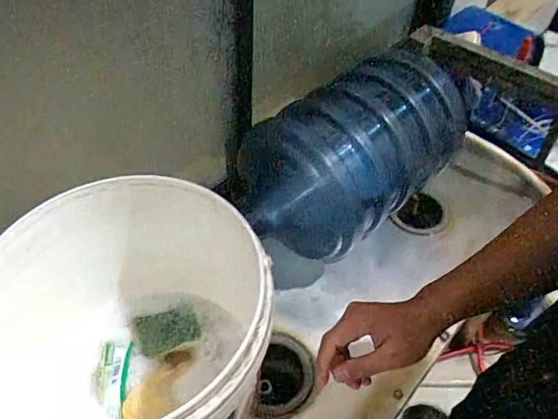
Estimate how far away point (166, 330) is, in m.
0.703
